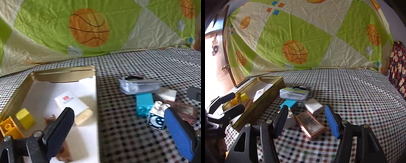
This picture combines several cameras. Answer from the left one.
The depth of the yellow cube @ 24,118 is 7.5 in.
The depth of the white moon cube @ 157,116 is 6.8 in.
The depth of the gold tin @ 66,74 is 12.8 in.
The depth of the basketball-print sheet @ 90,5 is 14.8 in.
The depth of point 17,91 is 9.6 in.
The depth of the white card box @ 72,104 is 8.7 in.
